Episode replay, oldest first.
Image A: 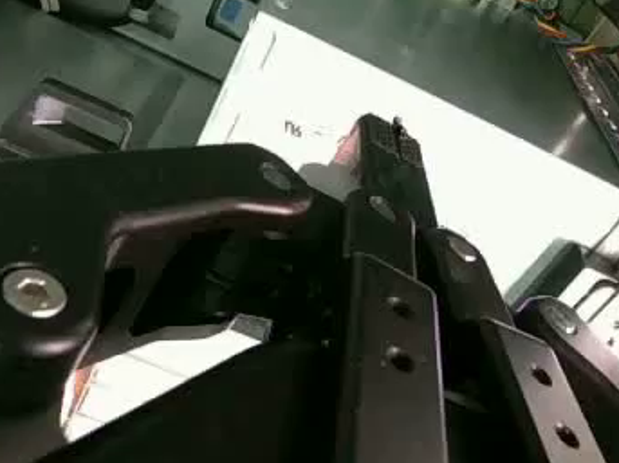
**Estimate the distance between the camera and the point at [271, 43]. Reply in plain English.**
19.9 centimeters or so.

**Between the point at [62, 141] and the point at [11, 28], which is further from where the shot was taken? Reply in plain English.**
The point at [11, 28] is further.

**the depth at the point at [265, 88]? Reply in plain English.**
Somewhere near 20.7 centimeters.

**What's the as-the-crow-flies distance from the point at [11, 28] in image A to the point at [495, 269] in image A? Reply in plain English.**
Approximately 23.8 centimeters.

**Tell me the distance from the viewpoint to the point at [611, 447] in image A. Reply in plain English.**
About 10.0 centimeters from the camera.

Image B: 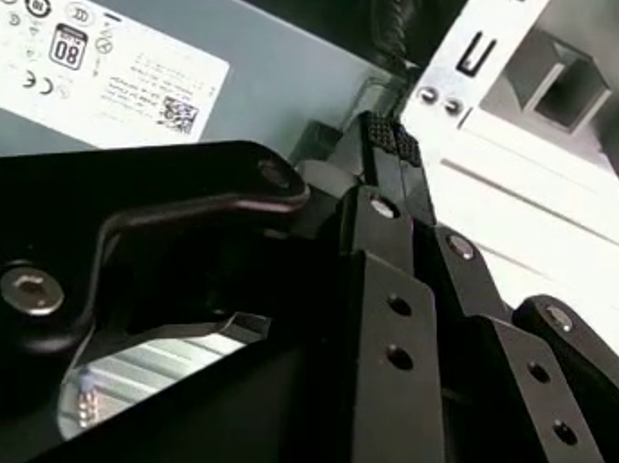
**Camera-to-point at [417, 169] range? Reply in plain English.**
15.1 centimeters from the camera.

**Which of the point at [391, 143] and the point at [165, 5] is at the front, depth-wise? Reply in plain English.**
Should be the point at [391, 143].

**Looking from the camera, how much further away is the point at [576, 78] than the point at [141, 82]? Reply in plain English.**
Estimated 13.1 centimeters.

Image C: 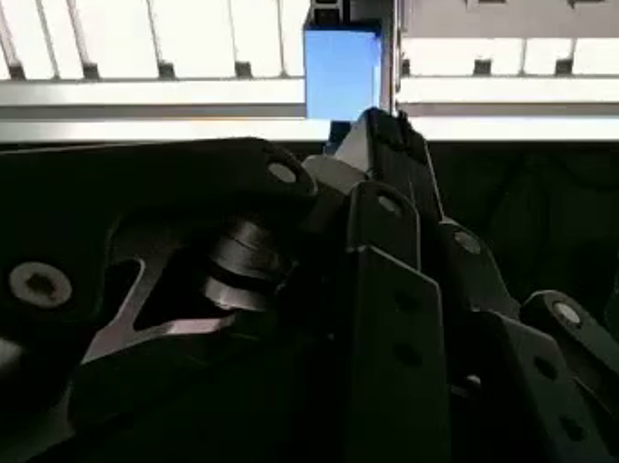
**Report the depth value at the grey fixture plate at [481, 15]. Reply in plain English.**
32.3 centimeters or so.

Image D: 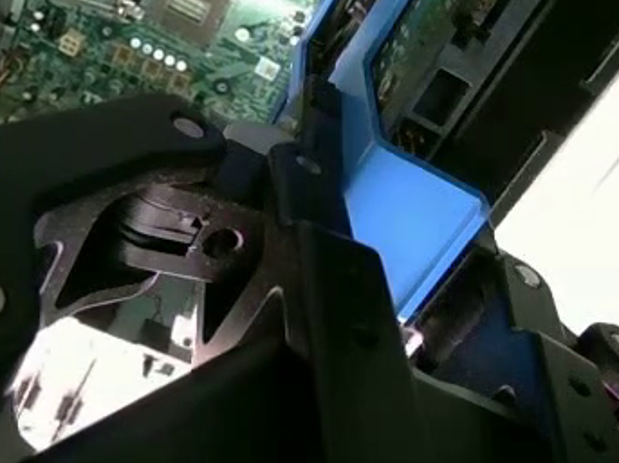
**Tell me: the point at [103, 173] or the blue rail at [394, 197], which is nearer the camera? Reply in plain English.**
Going with the point at [103, 173].

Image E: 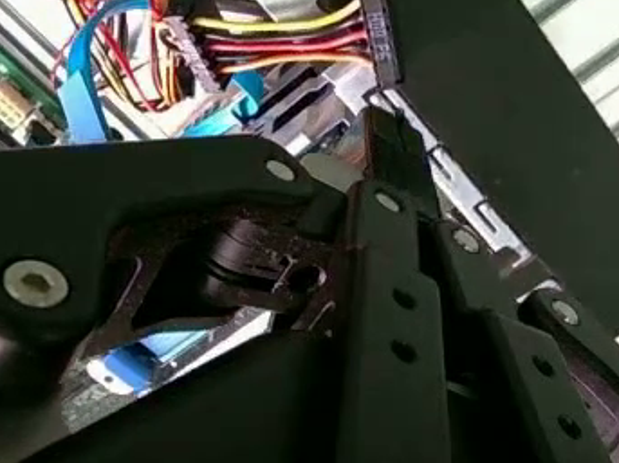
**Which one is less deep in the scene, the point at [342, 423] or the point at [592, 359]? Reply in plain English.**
The closer one is the point at [342, 423].

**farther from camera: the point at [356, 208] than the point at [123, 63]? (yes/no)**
No.

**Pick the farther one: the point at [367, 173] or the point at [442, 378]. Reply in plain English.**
Farther: the point at [367, 173]

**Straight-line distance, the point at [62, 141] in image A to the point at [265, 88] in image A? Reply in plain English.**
Roughly 7.0 centimeters.

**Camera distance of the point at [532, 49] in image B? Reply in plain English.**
It's about 33.4 centimeters away.

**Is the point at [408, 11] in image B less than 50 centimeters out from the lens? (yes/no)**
Yes.

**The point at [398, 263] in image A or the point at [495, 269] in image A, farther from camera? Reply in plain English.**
The point at [495, 269] in image A, I'd say.

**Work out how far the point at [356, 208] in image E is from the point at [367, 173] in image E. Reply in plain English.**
It's about 2.3 centimeters.

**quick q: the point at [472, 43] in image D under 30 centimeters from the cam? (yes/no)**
Yes.

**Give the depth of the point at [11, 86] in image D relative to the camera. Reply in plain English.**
About 44.7 centimeters from the camera.

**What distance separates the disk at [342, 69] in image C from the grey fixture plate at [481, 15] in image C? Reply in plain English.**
Roughly 16.4 centimeters in a straight line.

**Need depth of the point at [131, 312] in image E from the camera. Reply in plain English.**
Its depth is about 10.1 centimeters.

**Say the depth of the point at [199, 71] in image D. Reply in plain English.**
It's 43.7 centimeters away.

